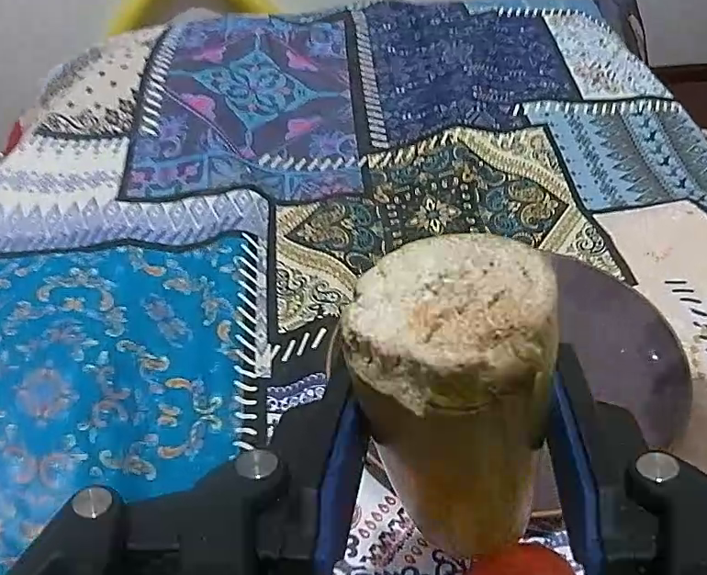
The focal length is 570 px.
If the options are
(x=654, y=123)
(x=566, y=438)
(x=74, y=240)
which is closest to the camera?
(x=566, y=438)

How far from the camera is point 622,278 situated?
34.0cm

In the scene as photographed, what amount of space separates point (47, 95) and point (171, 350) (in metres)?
0.373

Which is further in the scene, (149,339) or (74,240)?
(74,240)

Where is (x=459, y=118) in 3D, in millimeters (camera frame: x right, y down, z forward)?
(87, -140, 450)

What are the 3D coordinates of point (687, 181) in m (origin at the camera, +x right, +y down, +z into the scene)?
(0.285, -0.087, 0.419)

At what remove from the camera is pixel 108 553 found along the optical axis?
65 millimetres

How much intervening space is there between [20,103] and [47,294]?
1.120 metres

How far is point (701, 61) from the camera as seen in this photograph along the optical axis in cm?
162.6

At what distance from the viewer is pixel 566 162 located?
1.407 feet

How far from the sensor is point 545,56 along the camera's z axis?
0.505m

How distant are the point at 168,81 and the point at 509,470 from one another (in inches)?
17.85

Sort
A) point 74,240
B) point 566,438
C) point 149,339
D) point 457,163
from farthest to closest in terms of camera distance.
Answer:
point 457,163 → point 74,240 → point 149,339 → point 566,438

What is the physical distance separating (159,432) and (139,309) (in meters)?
0.085

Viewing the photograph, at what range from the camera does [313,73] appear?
20.05 inches

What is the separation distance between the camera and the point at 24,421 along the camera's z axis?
258 millimetres

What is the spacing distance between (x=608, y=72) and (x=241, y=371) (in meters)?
0.447

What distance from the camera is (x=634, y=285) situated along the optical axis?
33.5 centimetres

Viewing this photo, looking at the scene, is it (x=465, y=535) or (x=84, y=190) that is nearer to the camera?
(x=465, y=535)

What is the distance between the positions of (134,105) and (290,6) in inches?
35.62

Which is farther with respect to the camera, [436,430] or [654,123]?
[654,123]

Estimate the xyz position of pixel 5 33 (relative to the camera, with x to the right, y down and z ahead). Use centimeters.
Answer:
(-83.5, -53.0, 102.5)

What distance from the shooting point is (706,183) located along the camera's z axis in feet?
1.377
